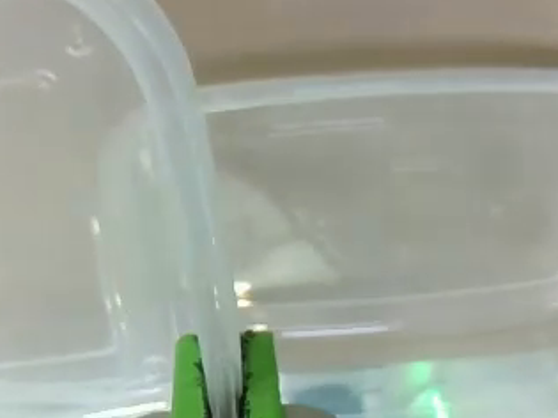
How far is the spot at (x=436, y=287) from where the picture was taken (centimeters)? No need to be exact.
Depth: 40 cm.
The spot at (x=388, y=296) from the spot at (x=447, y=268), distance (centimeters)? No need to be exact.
4 cm or so.
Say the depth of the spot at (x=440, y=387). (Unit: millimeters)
423 mm from the camera.
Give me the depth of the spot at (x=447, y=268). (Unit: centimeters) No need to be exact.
The camera is 40 cm from the spot at (x=447, y=268).
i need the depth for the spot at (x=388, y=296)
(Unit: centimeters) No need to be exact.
Looks like 40 cm.
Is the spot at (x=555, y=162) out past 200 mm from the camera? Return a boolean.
True
